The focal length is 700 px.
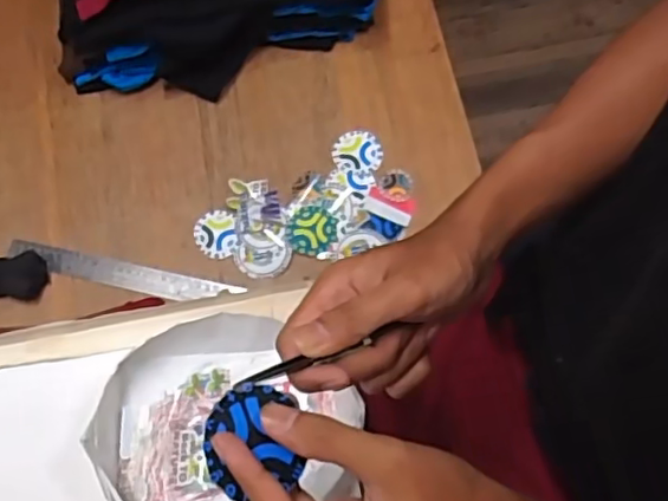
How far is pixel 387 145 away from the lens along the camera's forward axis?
80.2 cm

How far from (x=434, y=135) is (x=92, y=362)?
454 mm

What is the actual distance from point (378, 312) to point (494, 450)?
43.8cm

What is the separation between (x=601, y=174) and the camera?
433mm

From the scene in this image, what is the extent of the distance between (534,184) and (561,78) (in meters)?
1.385

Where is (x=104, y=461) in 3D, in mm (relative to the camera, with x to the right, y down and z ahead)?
(-169, 155, 512)

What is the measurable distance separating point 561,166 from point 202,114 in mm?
502

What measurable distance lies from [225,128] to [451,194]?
0.272 metres

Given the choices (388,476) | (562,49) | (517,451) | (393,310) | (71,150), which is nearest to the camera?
(388,476)

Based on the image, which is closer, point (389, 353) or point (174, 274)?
point (389, 353)

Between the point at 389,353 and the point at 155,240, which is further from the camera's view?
the point at 155,240

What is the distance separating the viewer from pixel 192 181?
79.8 cm

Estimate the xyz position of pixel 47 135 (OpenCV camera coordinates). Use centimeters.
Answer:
(-33.6, -13.5, 81.6)

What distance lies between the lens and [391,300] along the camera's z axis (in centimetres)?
36.0

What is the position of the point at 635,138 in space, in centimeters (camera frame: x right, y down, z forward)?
(18.4, -6.8, 43.1)

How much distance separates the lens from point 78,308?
2.486 feet

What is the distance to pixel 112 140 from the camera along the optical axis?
81.8 cm

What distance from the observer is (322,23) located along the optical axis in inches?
31.86

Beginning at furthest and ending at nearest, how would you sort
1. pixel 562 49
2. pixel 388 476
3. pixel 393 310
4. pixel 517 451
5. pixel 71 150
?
pixel 562 49 > pixel 71 150 > pixel 517 451 > pixel 393 310 > pixel 388 476

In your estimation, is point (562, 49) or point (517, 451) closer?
point (517, 451)

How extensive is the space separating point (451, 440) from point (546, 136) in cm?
40.8

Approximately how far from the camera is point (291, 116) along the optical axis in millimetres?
819

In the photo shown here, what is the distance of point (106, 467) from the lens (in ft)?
1.678
